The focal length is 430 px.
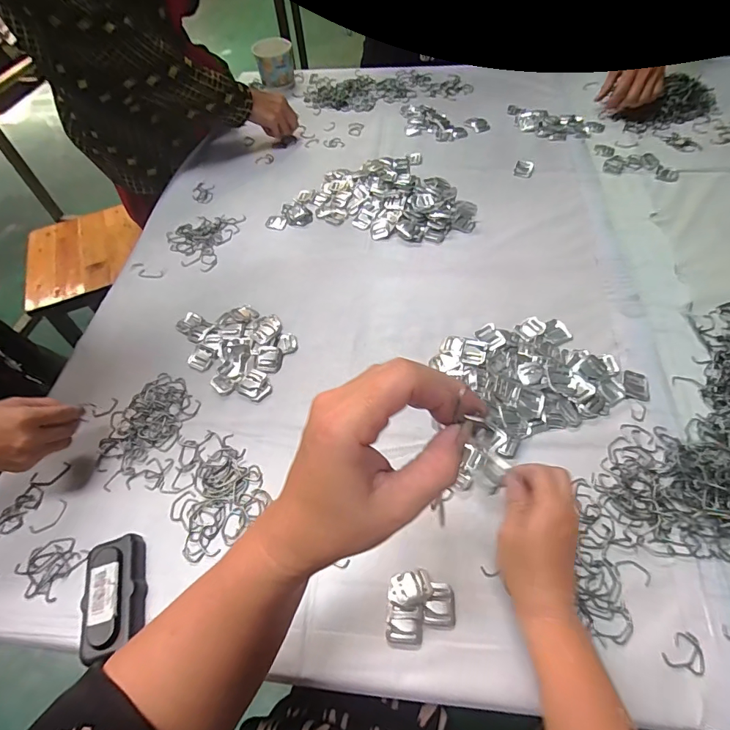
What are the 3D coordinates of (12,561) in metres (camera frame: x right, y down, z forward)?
(-0.364, 0.203, 0.442)

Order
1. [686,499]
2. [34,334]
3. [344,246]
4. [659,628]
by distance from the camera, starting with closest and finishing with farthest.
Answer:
[659,628], [686,499], [344,246], [34,334]

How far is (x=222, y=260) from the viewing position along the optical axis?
2.319ft

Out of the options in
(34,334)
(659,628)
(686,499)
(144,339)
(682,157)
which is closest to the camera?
(659,628)

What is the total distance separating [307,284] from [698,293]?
54.1 centimetres

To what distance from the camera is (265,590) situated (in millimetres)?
219

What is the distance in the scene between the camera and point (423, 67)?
108.2 cm

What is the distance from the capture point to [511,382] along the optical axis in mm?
497

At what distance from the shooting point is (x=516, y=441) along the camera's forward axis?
0.467 meters

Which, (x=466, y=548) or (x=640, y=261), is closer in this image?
(x=466, y=548)

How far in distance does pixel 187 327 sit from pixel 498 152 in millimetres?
664

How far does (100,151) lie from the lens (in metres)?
0.836

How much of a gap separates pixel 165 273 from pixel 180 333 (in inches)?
5.78

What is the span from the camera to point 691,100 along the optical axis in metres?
0.841

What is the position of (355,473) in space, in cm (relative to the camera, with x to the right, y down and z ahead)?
(-0.4, 4.8, 18.7)

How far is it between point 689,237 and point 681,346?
0.725ft

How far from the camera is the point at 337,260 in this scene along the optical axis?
664 mm

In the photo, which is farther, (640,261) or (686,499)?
(640,261)

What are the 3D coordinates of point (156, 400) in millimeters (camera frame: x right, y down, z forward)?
(-265, 45, 542)

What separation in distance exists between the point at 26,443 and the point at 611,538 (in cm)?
56.5

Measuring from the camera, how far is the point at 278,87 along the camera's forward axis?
106.8 centimetres

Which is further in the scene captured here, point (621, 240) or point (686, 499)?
point (621, 240)

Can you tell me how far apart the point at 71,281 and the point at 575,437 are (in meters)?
1.090
